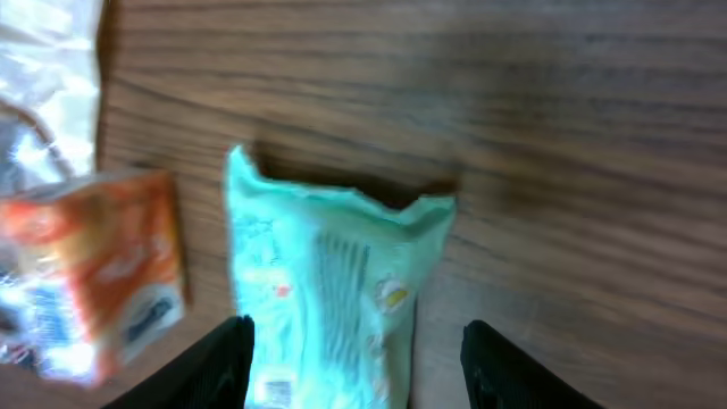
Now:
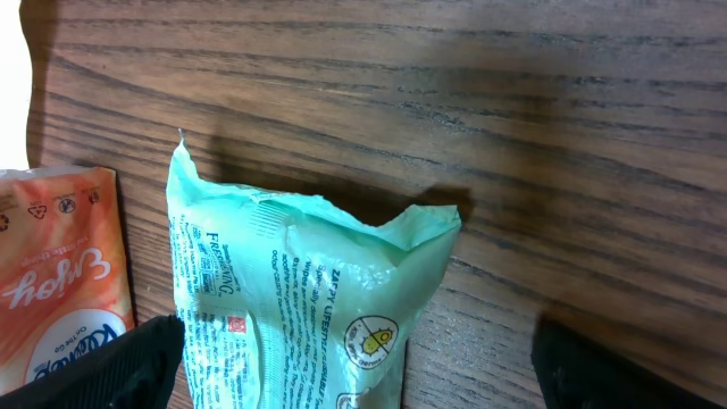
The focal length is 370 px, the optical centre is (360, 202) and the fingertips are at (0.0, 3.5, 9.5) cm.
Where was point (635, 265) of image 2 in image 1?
[583, 233]
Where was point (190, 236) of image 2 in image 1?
[246, 224]
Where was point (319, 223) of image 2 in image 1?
[351, 213]
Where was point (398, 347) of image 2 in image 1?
[410, 300]
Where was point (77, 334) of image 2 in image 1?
[147, 305]
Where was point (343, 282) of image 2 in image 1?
[371, 255]
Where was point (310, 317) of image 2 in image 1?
[344, 283]
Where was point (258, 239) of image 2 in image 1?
[303, 225]
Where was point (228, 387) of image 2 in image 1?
[276, 339]
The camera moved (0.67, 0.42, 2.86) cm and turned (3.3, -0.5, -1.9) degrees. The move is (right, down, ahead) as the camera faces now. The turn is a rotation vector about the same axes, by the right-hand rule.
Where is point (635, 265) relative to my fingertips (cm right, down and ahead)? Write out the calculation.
Same point in image 1: (583, 233)
Lens distortion: small
With the camera's turn undone = (583, 233) rotated by (-3.3, 0.5, 1.9) degrees = (588, 262)
Disparity in x = 588 - 635 = -47 px
Pixels from centre = 588 - 360 = 228 px
Depth = (focal length × move right - pixels from centre × move ahead) / disparity = (370 × 0.67 - 228 × 2.86) / (-47) = (247.9 - 652.08) / (-47) = -404.18 / (-47) = 8.6 cm
Right of the camera = (x - centre x) × depth / focal length = (635 - 360) × 8.6 / 370 = 6.4 cm
Down from the camera = (y - centre y) × depth / focal length = (265 - 202) × 8.6 / 370 = 1.5 cm
From the fingertips = (right, down, depth) - fingertips = (6.4, 1.5, 8.6) - (0.0, 3.5, 9.5) = (6.4, -2.0, -0.9) cm
Between the fingers? no
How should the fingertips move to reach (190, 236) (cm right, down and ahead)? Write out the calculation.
Same point in image 1: (246, 224)
Lens distortion: small
With the camera's turn undone = (246, 224) rotated by (-3.3, 0.5, 1.9) degrees = (248, 242)
Disparity in x = 248 - 190 = 58 px
Pixels from centre = 248 - 360 = -112 px
Depth = (focal length × move right - pixels from centre × move ahead) / disparity = (370 × 0.67 - (-112) × 2.86) / 58 = (247.9 - (-320.32)) / 58 = 568.22 / 58 = 9.8 cm
Right of the camera = (x - centre x) × depth / focal length = (190 - 360) × 9.8 / 370 = -4.5 cm
Down from the camera = (y - centre y) × depth / focal length = (236 - 202) × 9.8 / 370 = 0.9 cm
From the fingertips = (right, down, depth) - fingertips = (-4.5, 0.9, 9.8) - (0.0, 3.5, 9.5) = (-4.5, -2.6, 0.3) cm
Between the fingers? no
